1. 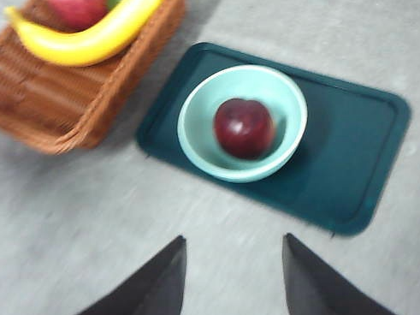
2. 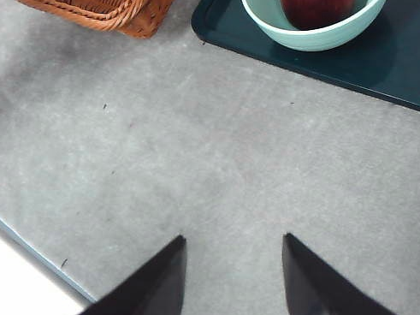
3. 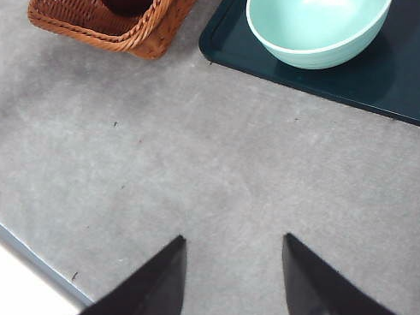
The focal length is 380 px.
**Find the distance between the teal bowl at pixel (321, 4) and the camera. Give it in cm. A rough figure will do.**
36

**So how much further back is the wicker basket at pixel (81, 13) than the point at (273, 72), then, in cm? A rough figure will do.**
13

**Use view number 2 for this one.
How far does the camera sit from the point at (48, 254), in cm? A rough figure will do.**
37

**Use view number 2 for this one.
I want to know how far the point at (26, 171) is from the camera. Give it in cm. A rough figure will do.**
42

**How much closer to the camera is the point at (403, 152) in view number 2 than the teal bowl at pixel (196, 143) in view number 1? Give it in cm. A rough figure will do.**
10

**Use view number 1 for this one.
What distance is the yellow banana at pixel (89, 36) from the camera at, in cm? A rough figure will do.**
46

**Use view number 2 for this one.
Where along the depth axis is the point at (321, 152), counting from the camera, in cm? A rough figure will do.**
30

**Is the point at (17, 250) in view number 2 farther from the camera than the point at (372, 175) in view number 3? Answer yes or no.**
Yes

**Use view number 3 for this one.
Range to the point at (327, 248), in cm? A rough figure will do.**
29

